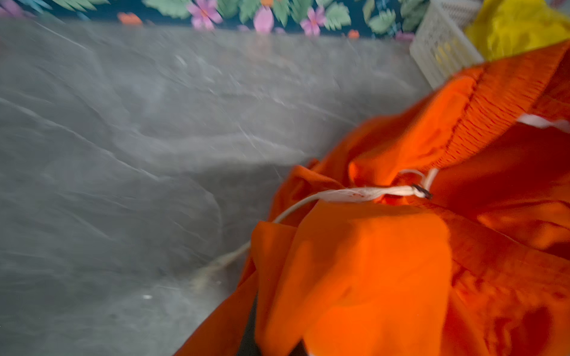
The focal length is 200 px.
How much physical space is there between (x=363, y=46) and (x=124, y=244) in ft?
1.961

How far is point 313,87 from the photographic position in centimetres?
39.4

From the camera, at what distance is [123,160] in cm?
24.0

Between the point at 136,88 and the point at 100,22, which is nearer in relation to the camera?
the point at 136,88

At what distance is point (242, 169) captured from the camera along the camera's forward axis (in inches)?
11.08

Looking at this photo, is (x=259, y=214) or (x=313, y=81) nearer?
(x=259, y=214)

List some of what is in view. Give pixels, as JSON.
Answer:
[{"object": "cloth", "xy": [370, 262]}]

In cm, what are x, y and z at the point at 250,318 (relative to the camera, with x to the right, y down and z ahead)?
(-1.2, 4.5, 6.8)

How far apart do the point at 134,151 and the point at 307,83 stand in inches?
12.27

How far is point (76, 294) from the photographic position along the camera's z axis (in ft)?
0.589

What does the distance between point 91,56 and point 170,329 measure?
369 millimetres

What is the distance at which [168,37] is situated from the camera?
341 mm

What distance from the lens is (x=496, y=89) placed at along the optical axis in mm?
191

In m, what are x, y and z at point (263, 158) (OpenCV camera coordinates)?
(-0.033, -0.027, 0.299)

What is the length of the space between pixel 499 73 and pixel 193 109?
346 mm

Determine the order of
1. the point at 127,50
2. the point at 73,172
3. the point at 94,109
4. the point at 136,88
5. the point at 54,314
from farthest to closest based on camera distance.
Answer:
the point at 127,50 > the point at 136,88 > the point at 94,109 > the point at 73,172 > the point at 54,314

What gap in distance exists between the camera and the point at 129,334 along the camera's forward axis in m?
0.180

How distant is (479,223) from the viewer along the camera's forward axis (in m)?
0.236
